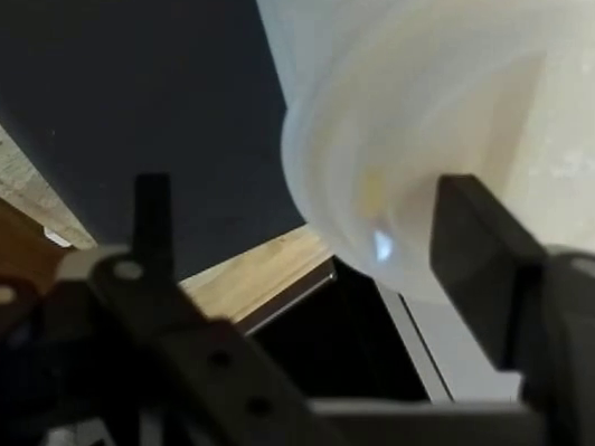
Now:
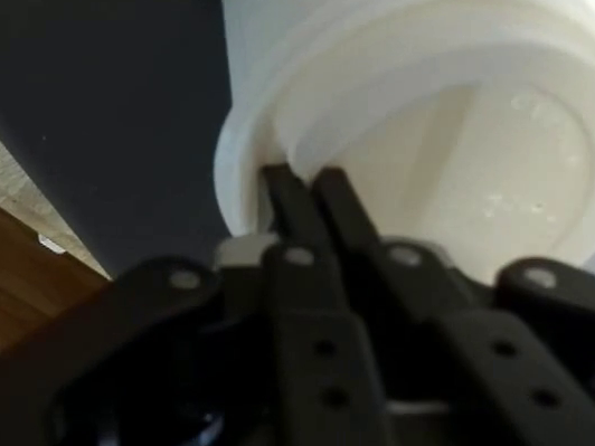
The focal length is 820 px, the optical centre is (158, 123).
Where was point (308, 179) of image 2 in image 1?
moved
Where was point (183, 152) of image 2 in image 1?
[193, 145]
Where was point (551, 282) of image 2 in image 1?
on the gripper
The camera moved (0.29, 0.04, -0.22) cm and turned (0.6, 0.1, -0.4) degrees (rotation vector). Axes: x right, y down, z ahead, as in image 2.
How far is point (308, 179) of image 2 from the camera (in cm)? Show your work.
Match in image 1: it moved, so can't triangulate
Depth by eye ~ 16.2 cm
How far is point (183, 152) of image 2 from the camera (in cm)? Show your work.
Match in image 1: (193, 145)
Lens distortion: small
With the camera's turn undone = (193, 145) rotated by (-0.6, -0.1, 0.4) degrees = (191, 154)
Parallax in x = 191 - 183 = 8 px, too small to triangulate
Depth by eye ~ 30.3 cm
